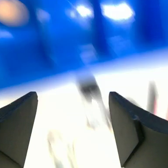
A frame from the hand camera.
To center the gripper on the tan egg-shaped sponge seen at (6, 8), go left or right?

Left.

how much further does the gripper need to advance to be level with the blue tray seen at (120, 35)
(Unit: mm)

~152mm.

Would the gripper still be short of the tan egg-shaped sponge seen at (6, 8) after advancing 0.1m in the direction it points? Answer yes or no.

Yes.

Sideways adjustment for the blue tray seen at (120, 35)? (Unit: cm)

Right: 7.8cm.

